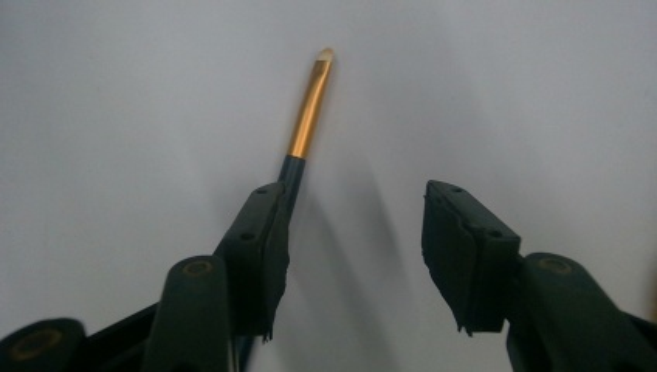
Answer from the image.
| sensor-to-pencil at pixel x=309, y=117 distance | 12 cm. |
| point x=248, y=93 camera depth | 12 cm. |
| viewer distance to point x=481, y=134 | 13 cm. |
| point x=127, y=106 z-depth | 12 cm. |
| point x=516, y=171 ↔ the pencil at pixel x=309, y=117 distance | 8 cm. |
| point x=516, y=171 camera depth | 13 cm. |
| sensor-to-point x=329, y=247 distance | 12 cm. |
